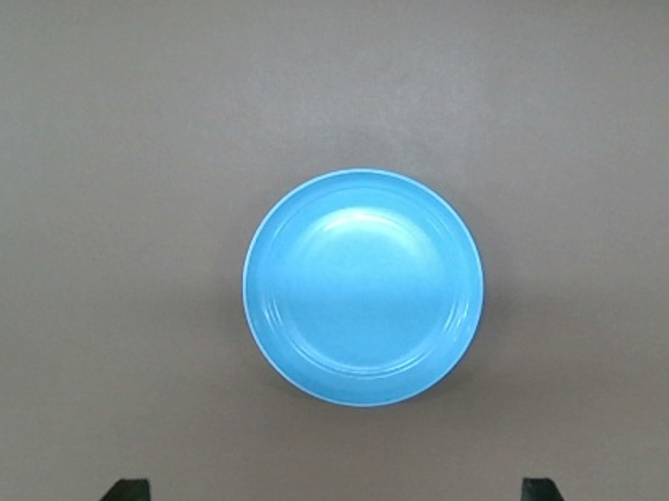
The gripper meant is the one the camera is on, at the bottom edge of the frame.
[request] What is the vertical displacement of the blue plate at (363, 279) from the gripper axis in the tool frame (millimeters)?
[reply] up: 9
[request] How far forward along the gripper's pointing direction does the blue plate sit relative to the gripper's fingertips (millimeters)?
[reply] 370
